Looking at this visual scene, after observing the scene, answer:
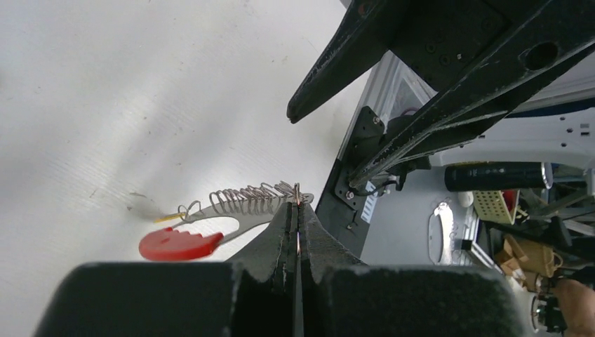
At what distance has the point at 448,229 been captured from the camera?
76.1 cm

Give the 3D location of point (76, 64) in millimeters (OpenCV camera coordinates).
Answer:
(-227, -107, 303)

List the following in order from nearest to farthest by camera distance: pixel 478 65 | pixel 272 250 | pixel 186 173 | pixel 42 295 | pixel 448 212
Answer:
pixel 272 250 < pixel 478 65 < pixel 42 295 < pixel 186 173 < pixel 448 212

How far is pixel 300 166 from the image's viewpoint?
0.477 m

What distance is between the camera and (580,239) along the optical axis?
2.769 m

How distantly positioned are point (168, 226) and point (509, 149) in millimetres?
445

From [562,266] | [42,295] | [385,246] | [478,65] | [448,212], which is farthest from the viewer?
[562,266]

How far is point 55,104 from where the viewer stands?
0.290 m

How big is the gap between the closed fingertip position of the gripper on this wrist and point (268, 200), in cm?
4.7

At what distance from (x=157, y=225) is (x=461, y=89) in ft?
1.071

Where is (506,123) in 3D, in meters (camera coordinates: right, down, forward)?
(0.275, -0.063, 0.403)

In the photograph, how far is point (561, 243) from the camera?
2.422m

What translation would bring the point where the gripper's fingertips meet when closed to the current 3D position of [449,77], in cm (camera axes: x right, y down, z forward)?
(7.9, -6.7, 0.9)

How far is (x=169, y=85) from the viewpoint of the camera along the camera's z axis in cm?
36.0

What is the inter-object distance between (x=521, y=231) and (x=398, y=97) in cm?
302.6

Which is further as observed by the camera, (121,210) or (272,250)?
(121,210)

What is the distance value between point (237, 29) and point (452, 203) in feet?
2.193

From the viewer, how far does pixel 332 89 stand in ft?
0.506

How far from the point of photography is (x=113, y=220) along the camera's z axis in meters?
0.311

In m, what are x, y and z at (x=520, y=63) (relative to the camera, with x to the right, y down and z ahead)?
(0.077, -0.038, 0.105)

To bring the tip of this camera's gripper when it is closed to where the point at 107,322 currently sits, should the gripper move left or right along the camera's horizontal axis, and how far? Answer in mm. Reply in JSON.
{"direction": "left", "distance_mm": 18}

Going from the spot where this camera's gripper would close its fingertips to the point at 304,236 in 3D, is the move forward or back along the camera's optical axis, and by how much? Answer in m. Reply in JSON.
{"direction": "back", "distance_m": 0.052}

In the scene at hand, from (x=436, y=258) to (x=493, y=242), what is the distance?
8.999 ft

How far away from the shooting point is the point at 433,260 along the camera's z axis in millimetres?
706

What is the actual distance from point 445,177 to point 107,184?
28.68 inches

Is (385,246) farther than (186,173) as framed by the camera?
Yes

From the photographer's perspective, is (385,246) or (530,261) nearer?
(385,246)
